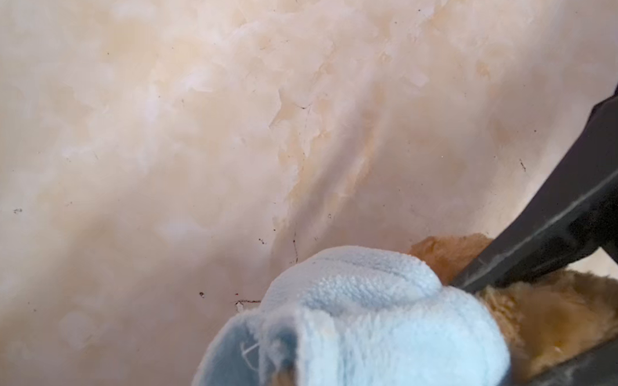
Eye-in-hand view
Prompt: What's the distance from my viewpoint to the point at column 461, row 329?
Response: 10.2 cm from the camera.

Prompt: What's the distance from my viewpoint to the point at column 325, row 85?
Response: 26.1 cm from the camera.

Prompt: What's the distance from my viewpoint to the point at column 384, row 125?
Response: 26.1 cm from the camera.

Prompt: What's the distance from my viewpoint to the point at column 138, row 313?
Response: 19.0 cm from the camera.

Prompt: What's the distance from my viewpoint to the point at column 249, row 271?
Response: 20.9 cm from the camera.

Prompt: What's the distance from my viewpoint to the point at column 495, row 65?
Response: 30.1 cm from the camera.

